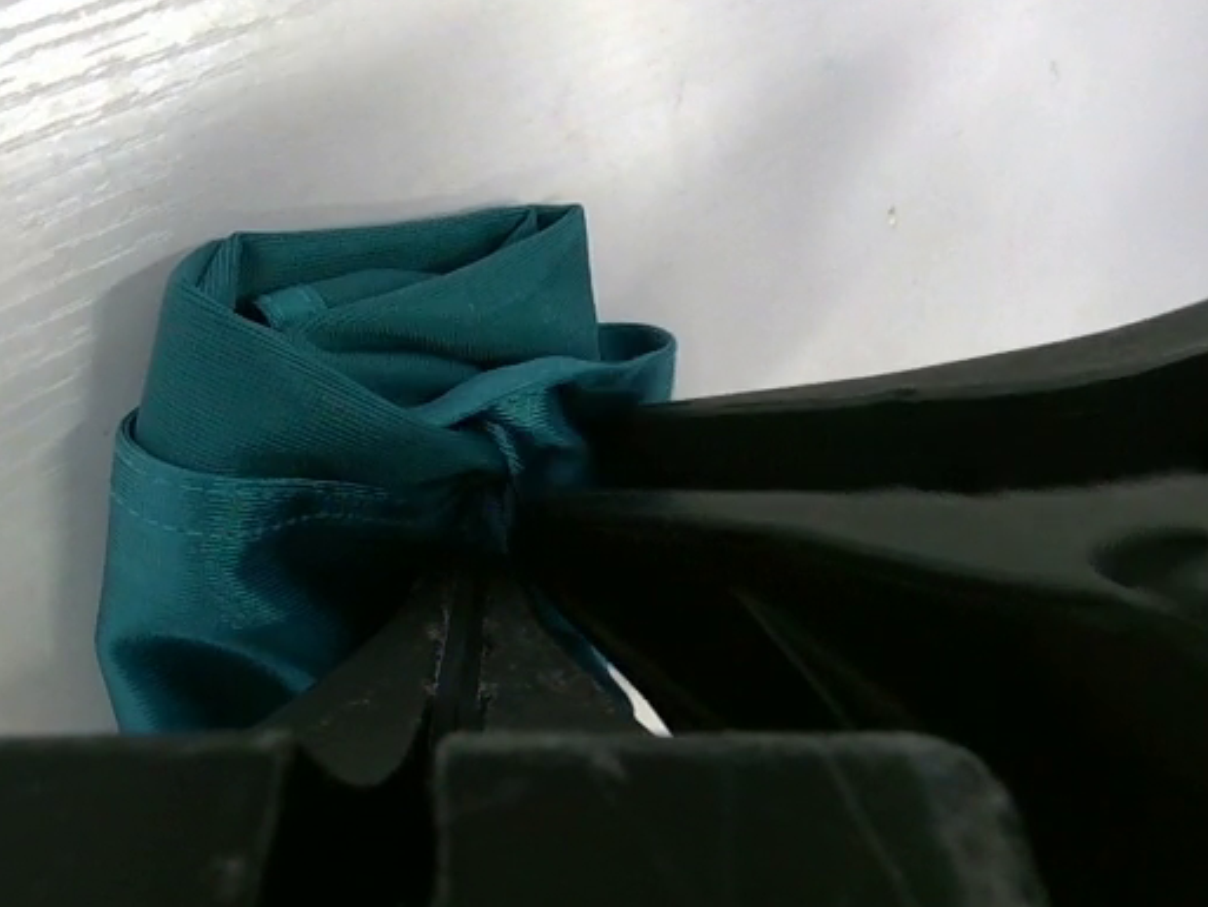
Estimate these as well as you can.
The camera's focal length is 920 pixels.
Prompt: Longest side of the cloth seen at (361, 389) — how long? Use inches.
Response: about 3.4 in

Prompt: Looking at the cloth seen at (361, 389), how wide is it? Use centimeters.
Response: about 5.0 cm

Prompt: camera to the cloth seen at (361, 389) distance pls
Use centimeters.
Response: about 11.4 cm

